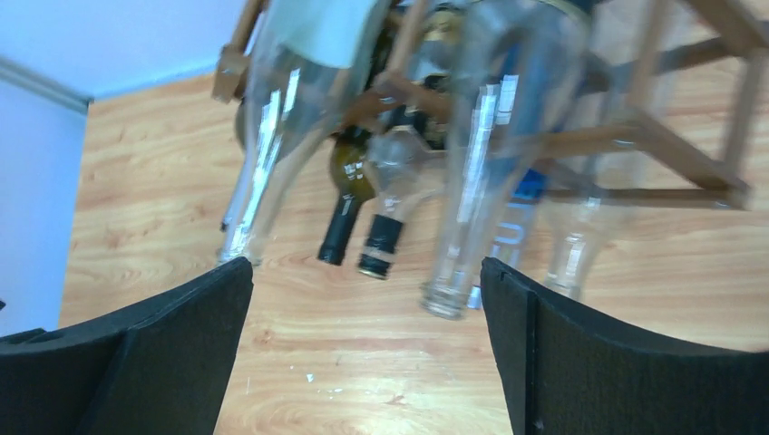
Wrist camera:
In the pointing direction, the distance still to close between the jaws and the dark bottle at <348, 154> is 24.2 centimeters.
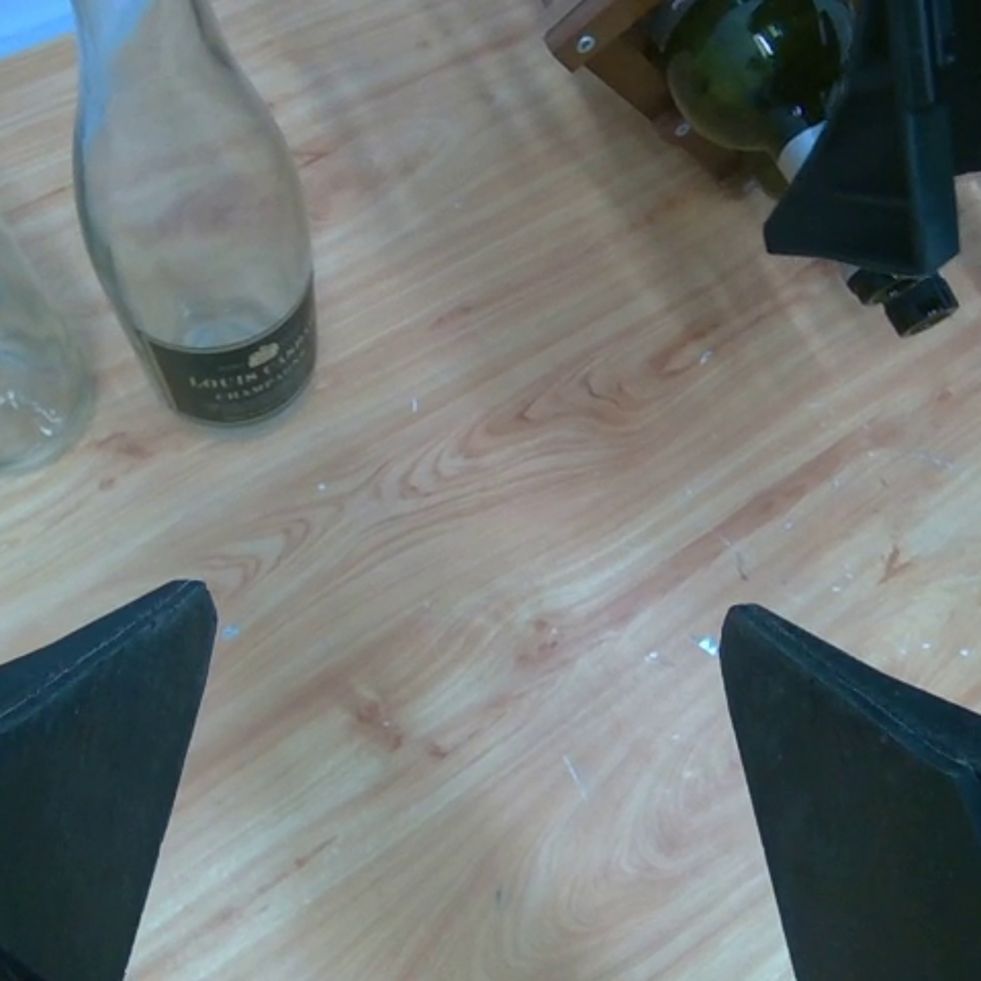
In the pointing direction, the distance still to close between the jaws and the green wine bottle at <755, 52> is 27.4 centimeters.
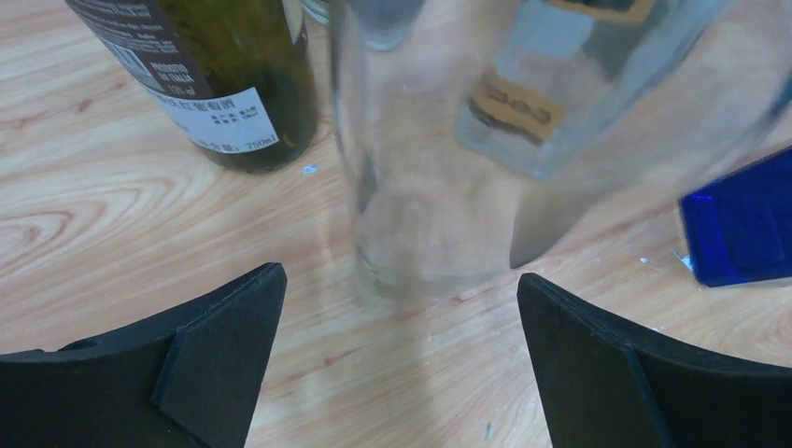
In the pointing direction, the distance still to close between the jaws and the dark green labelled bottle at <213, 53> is 4.6 centimeters.
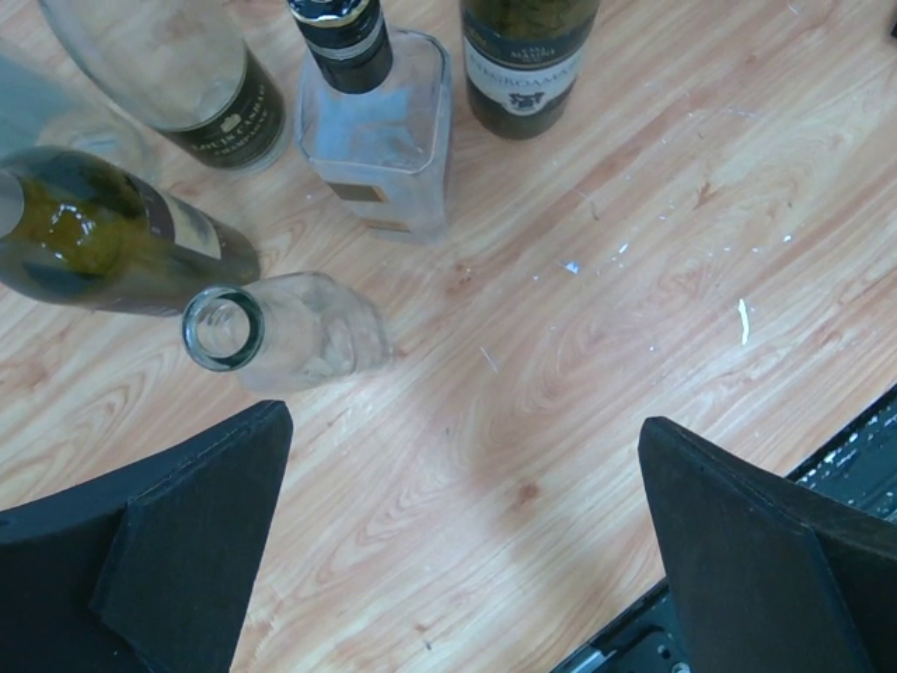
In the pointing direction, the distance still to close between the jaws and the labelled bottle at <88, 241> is 12.3 centimeters.
